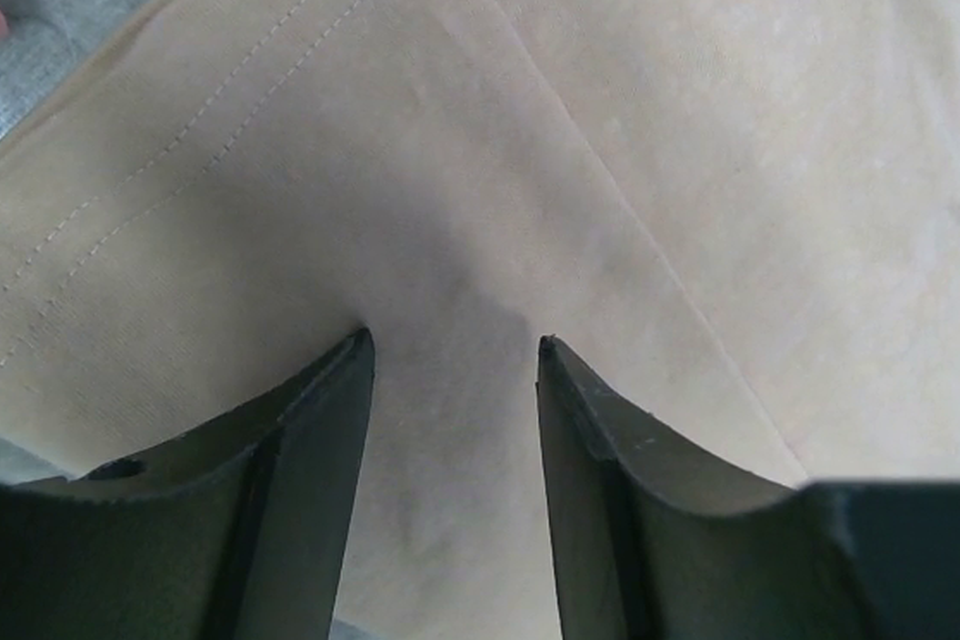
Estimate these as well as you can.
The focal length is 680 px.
Query: how far do I still have to push forward to be even with the tan cloth at <683, 114>
[cm]
Result: 5.2 centimeters
Query: need to line the fingers up with the tan cloth at <683, 114>, which way, left or right?
Result: Right
